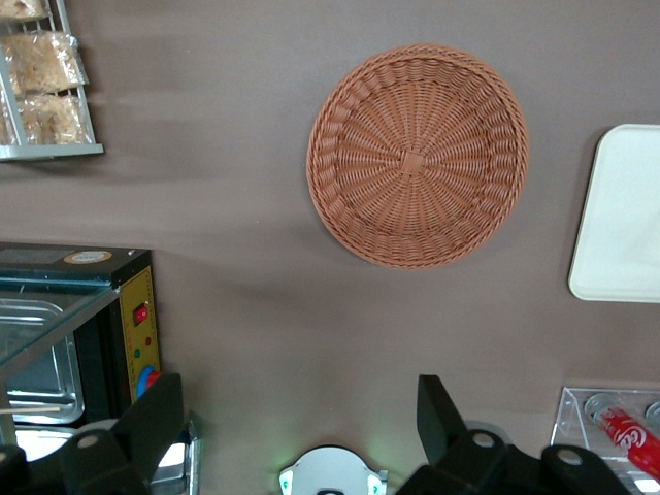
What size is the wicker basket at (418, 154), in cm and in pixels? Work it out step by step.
Real size ≈ 29.2 cm
Edge pixels: (417, 45), (417, 268)
Apparent size = 268 − 45 = 223 px
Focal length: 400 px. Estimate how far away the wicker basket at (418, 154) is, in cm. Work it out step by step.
Distance = focal length × real size / apparent size = 400 × 29.2 / 223 = 52.4 cm
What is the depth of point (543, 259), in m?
0.62
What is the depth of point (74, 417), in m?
0.57
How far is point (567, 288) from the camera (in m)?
0.64
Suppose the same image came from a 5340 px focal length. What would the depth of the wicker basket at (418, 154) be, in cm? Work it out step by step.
Distance = focal length × real size / apparent size = 5340 × 29.2 / 223 = 699.2 cm
